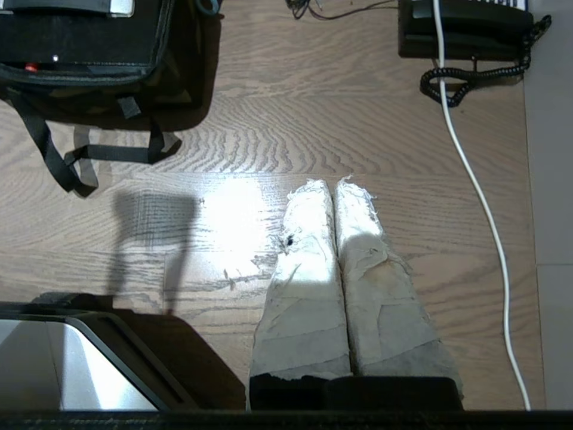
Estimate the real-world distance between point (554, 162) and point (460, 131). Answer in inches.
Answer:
5.9
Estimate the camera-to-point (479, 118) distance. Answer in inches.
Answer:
25.8
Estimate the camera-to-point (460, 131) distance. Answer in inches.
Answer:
25.7
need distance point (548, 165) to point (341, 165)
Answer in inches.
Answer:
12.9
